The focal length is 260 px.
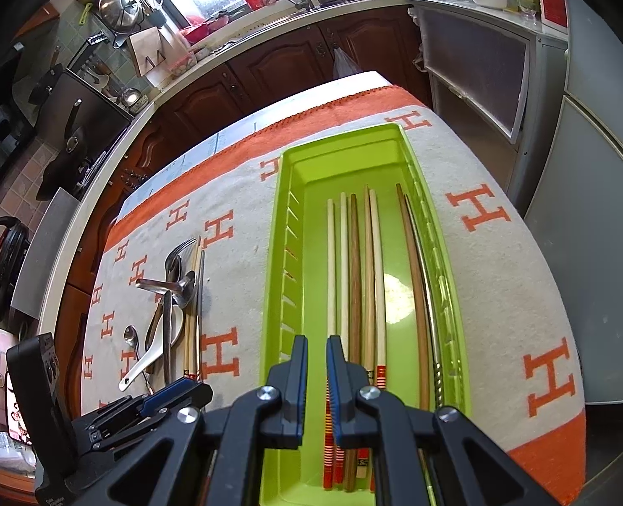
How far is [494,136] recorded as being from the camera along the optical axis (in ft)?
1.837

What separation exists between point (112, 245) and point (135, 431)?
0.490 metres

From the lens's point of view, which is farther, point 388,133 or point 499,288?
point 388,133

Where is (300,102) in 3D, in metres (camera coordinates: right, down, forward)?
(-0.020, -0.269, 0.401)

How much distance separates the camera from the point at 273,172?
0.311 m

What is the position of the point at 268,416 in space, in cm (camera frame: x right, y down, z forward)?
(-1.4, 5.0, 6.7)

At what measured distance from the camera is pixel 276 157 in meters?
0.326

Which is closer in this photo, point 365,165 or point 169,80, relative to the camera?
point 365,165

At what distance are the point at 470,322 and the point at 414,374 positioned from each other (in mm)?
54

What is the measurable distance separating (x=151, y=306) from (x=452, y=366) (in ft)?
1.096

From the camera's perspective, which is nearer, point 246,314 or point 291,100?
point 246,314

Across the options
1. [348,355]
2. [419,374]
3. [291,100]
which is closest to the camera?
[419,374]

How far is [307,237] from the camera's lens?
9.29 inches

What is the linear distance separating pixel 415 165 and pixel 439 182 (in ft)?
0.191

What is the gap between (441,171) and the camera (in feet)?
0.723

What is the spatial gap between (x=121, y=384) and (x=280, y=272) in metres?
0.227

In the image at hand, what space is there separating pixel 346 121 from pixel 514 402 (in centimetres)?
35.7

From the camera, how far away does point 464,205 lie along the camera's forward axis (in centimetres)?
19.4

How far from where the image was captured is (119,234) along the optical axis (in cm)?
44.7

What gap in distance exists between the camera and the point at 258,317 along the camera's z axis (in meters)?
0.216

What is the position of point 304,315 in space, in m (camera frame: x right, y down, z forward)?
(-0.006, 0.049, 0.199)

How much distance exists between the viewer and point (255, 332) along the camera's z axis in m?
0.209

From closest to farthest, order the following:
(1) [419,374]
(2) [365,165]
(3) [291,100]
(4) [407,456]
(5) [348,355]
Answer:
(4) [407,456]
(1) [419,374]
(5) [348,355]
(2) [365,165]
(3) [291,100]
